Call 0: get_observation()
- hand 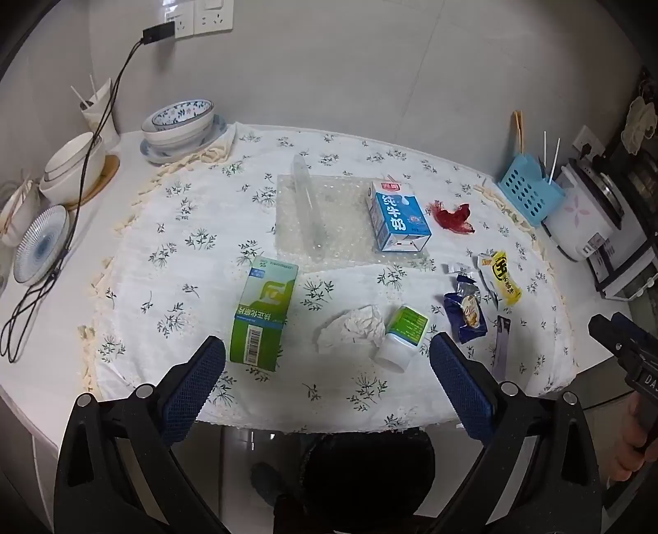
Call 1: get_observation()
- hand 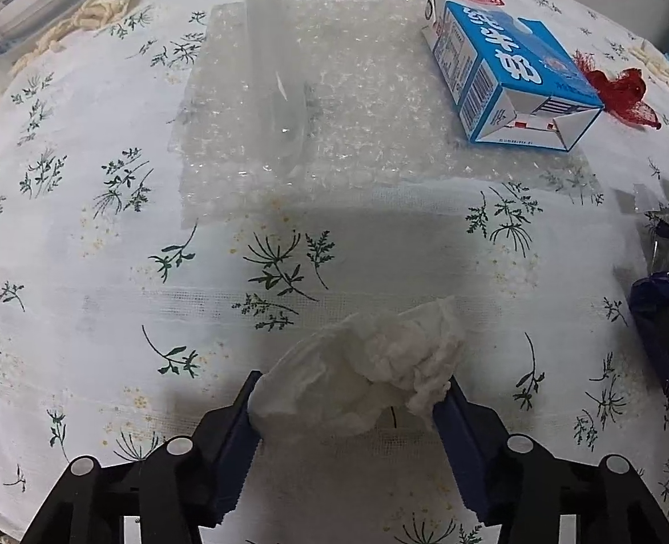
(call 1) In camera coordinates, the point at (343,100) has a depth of 16.9cm.
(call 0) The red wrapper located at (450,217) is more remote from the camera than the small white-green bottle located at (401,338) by 15.4cm.
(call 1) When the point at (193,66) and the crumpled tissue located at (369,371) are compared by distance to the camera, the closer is the crumpled tissue located at (369,371).
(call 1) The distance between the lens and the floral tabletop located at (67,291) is 13.3cm.
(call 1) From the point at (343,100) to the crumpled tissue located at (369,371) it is 13.7cm.
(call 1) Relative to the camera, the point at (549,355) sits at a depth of 12.7cm.
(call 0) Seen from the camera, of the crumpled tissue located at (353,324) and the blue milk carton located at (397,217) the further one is the blue milk carton.
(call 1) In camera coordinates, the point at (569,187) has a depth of 15.7cm.
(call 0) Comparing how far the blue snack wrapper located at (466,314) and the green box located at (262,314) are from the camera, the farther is the blue snack wrapper.
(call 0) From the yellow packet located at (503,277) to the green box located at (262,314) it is 38.4cm.
